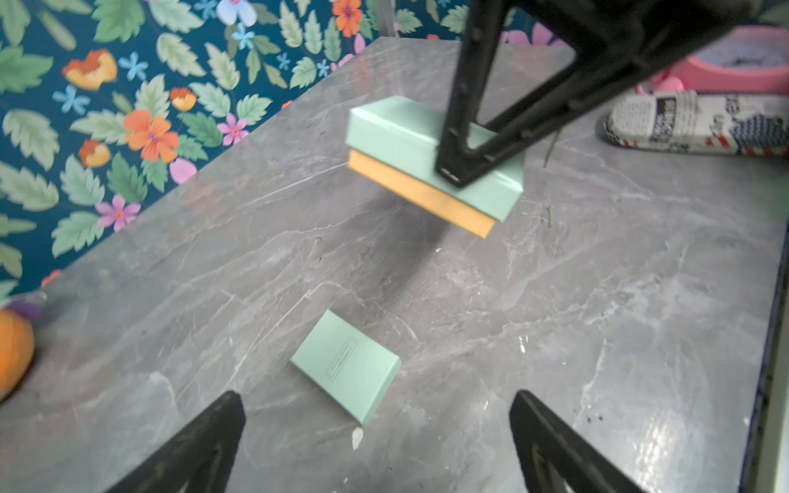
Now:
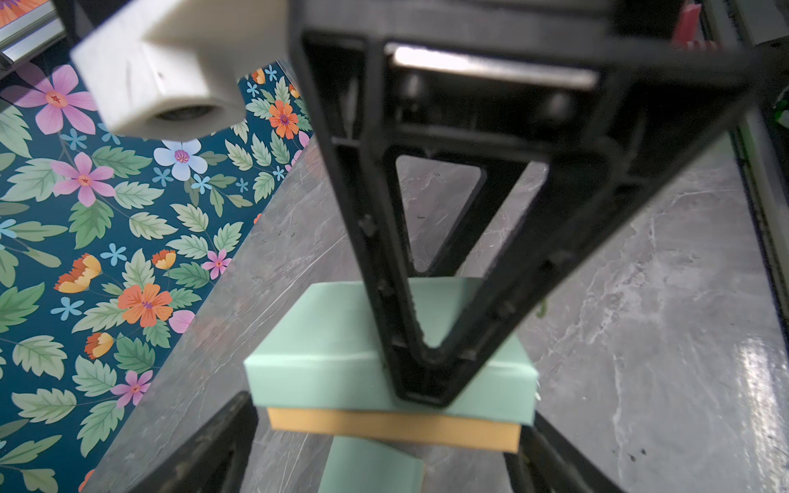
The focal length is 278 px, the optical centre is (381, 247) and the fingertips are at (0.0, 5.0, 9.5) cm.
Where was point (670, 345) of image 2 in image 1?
[659, 349]
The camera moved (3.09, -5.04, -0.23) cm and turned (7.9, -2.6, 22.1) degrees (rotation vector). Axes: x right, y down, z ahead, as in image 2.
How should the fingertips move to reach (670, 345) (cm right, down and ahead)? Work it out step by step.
Match in image 1: (659, 349)
Lens distortion: small
With the camera's turn undone = (659, 349) rotated by (-7.9, 2.6, -22.1) degrees = (723, 272)
Shift in y = 272 - 345 = -73 px
Pixels from centre = 272 - 247 = 25 px
Depth = (focal length × move down - pixels from centre × move ahead) / shift = (278 × (-5.04) - 25 × (-0.23)) / (-73) = (-1401.12 - (-5.75)) / (-73) = -1395.37 / (-73) = 19.1 cm
Right of the camera ≈ 19.9 cm
Down from the camera ≈ 6.3 cm
Offset = (right, down, depth) - fingertips = (19.9, 6.3, 19.1) - (0.0, 5.0, 9.5) = (19.9, 1.3, 9.6) cm
Would the fingertips close on that exact spot? no
